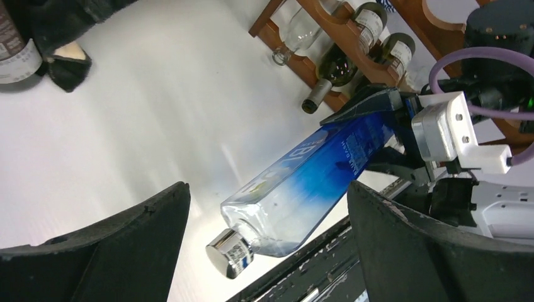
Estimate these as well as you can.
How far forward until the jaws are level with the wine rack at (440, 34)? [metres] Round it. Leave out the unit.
0.26
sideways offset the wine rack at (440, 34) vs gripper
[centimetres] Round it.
right 23
